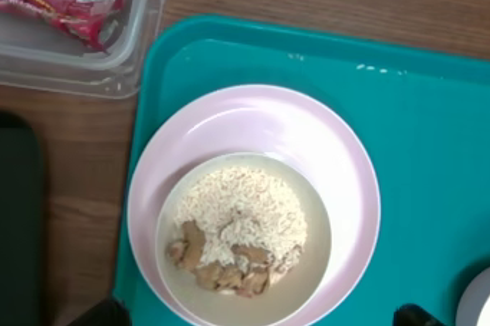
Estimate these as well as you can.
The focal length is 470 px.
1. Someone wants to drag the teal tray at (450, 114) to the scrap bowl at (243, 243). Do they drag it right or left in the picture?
left
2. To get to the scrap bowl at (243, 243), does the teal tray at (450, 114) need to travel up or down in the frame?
down
